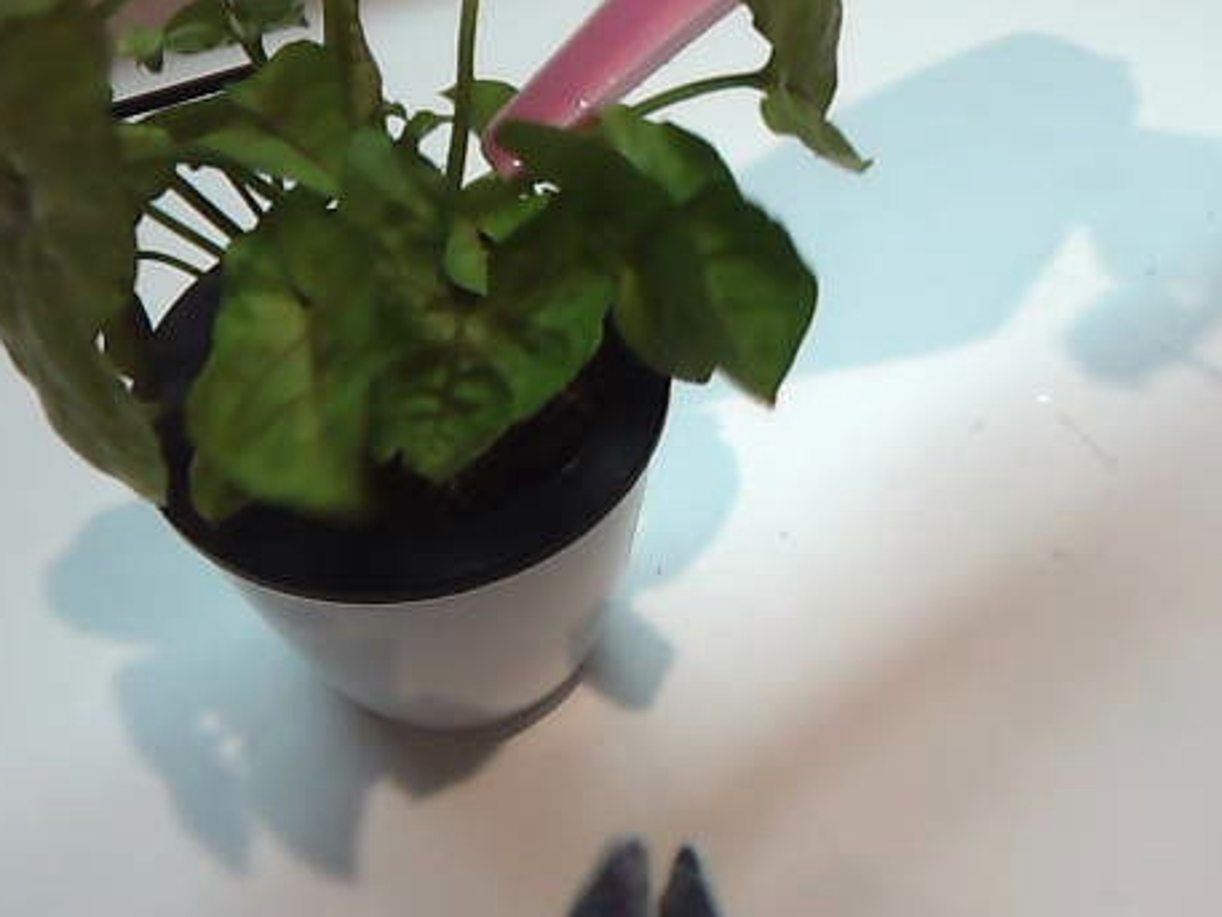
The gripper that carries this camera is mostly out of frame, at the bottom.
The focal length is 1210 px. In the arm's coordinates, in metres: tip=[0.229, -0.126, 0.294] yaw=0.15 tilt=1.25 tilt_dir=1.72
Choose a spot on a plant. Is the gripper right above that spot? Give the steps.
Plant: pixel (378, 295)
Spot straight below the gripper: below the image
Offset right in the image ≈ -0.064 m
Offset up in the image ≈ 0.127 m
Image right, in the arm's axes = (cos(yaw), sin(yaw)) = (cos(0.15), sin(0.15)) = (0.989, 0.149)
Image up, in the arm's axes = (-sin(yaw), cos(yaw)) = (-0.149, 0.989)
Move = offset right × image right + offset up × image up = -0.064 × (0.989, 0.149) + 0.127 × (-0.149, 0.989) = (-0.082, 0.116) m
Goal = tip + move = (0.229, -0.126) + (-0.082, 0.116) = (0.147, -0.010) m
Length of the move = √((-0.082)² + 0.116²) = 0.142 m
Lined up (within 0.02 m)? 0.142 ≥ 0.02, so no
